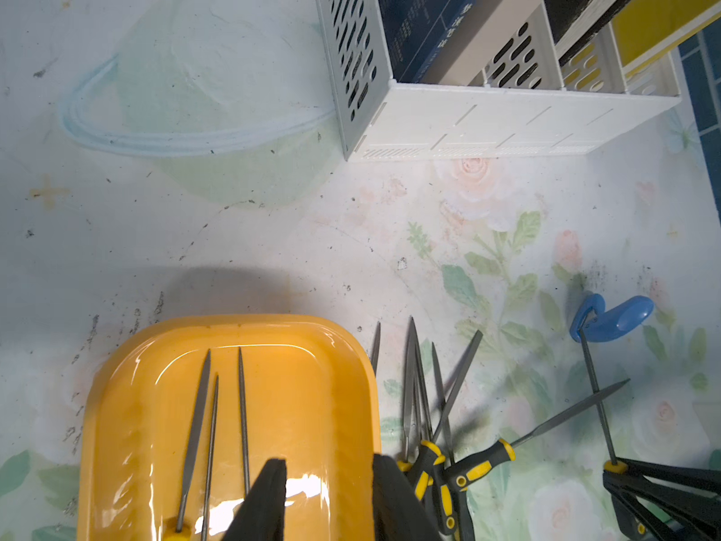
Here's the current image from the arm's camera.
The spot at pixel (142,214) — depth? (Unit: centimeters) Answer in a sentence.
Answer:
The camera sees the spot at pixel (142,214) at a depth of 22.2 centimeters.
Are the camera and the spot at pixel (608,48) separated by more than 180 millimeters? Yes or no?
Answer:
Yes
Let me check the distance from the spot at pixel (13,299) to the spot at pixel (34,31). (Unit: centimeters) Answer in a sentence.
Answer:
The spot at pixel (34,31) lies at a distance from the spot at pixel (13,299) of about 19.2 centimeters.
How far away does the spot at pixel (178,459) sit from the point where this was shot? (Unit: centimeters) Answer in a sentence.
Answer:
The spot at pixel (178,459) sits 19.8 centimeters from the camera.
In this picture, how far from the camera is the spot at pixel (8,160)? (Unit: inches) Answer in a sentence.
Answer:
The distance between the lens and the spot at pixel (8,160) is 7.7 inches.
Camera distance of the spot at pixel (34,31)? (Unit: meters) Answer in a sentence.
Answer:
Seen from the camera, the spot at pixel (34,31) lies at a depth of 0.217 meters.
